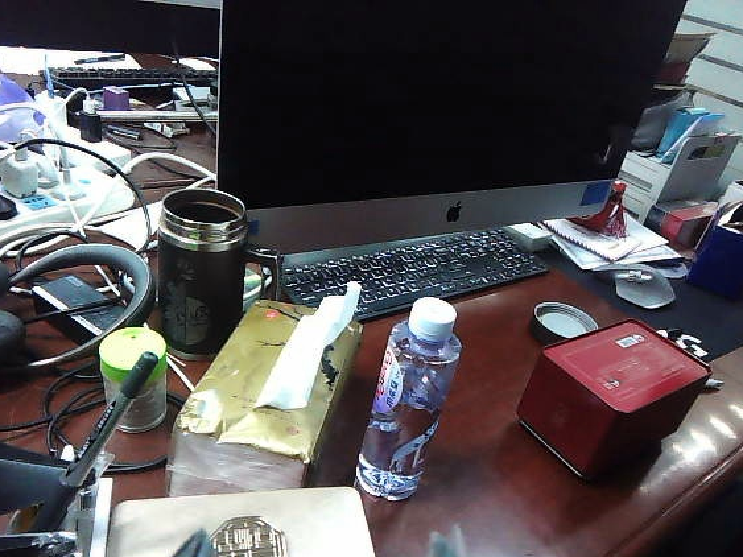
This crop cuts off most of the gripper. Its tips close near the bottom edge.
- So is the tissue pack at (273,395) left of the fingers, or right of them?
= left
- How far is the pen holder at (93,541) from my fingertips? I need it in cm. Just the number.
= 28.2
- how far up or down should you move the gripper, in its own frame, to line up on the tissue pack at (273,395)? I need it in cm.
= down by 19.8
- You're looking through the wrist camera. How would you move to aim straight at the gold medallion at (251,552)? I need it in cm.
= left by 6.3, then down by 21.0
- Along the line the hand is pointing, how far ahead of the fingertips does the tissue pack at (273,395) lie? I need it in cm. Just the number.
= 28.0
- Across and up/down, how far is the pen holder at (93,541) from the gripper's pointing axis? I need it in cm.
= left by 14.5, then down by 19.2
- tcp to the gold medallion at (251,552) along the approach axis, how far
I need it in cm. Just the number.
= 15.6
